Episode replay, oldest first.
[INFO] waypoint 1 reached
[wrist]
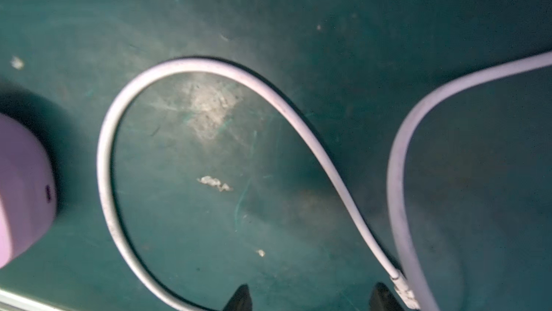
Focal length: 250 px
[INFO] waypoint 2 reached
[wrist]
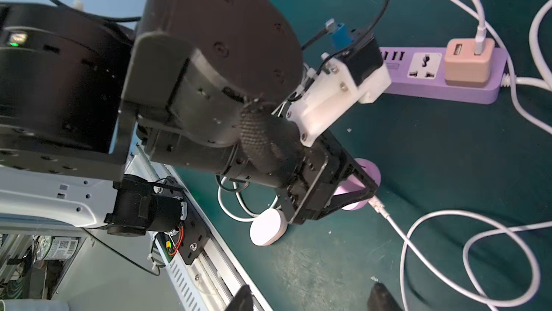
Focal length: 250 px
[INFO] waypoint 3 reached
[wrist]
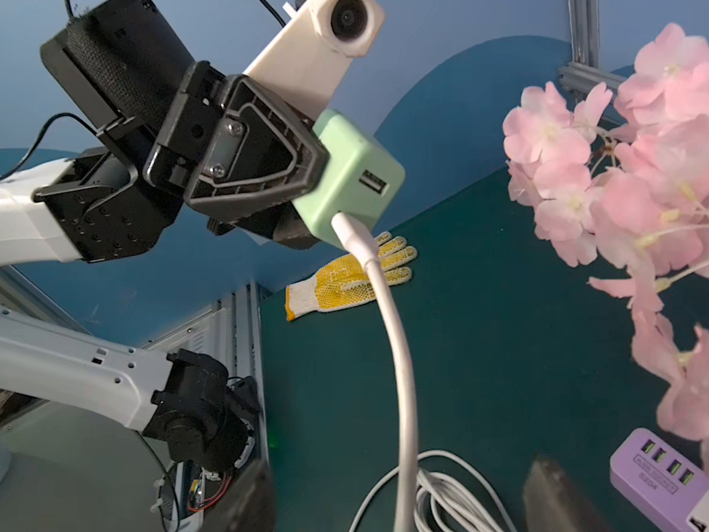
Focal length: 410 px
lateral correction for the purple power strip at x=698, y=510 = Right.
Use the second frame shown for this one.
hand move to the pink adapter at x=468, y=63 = 16.2 centimeters to the right, 5.6 centimeters up, 21.3 centimeters forward.
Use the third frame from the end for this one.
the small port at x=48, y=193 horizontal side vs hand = Left.
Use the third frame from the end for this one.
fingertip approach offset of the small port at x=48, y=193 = 2.5 centimeters.
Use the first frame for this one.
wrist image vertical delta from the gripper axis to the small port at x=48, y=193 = 2.9 centimeters up.
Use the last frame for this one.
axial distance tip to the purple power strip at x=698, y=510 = 14.3 centimeters.
